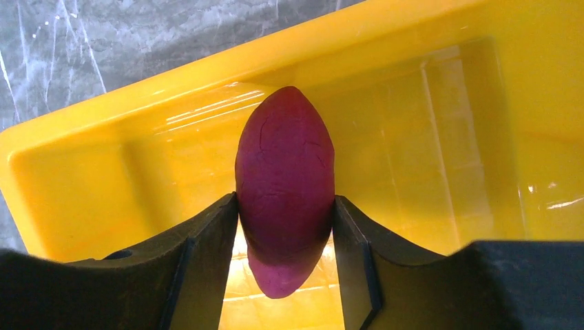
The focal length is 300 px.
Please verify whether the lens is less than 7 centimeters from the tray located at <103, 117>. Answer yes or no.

No.

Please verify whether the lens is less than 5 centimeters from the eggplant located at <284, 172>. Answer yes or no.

No.

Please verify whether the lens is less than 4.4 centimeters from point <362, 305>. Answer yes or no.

No.

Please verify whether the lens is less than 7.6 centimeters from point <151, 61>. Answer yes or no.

No.

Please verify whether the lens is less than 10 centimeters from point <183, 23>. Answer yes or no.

No.

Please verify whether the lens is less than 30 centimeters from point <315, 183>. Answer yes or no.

Yes.

